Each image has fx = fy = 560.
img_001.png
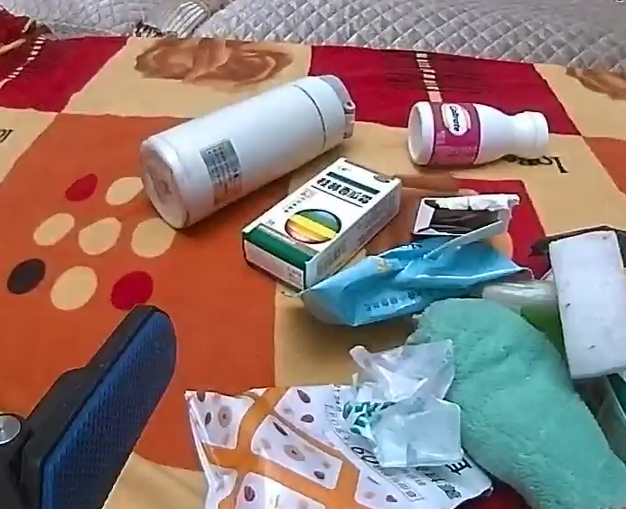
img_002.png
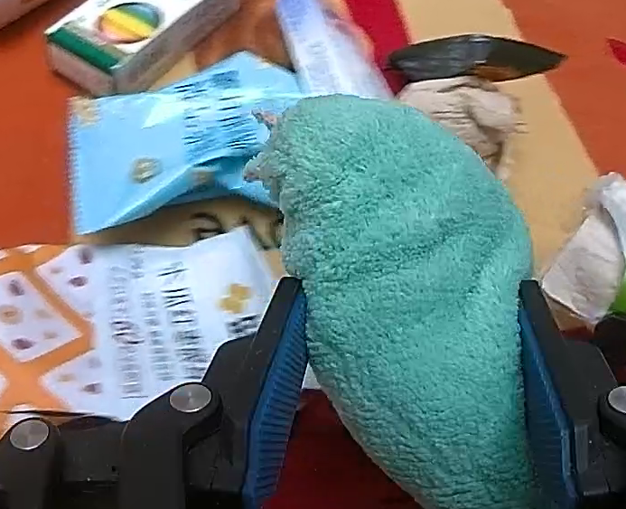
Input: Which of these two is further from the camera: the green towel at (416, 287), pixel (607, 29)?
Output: pixel (607, 29)
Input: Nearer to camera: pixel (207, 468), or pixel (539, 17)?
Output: pixel (207, 468)
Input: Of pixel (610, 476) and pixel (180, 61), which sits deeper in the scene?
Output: pixel (180, 61)
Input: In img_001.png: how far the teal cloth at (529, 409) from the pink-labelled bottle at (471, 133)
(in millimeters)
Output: 249
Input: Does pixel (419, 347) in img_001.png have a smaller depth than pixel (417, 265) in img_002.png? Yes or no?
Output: no
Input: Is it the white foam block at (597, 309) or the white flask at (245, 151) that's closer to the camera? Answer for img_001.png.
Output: white foam block
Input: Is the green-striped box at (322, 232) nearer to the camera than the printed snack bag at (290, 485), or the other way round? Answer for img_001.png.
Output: printed snack bag
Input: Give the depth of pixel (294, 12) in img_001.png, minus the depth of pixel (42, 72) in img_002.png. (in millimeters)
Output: 873
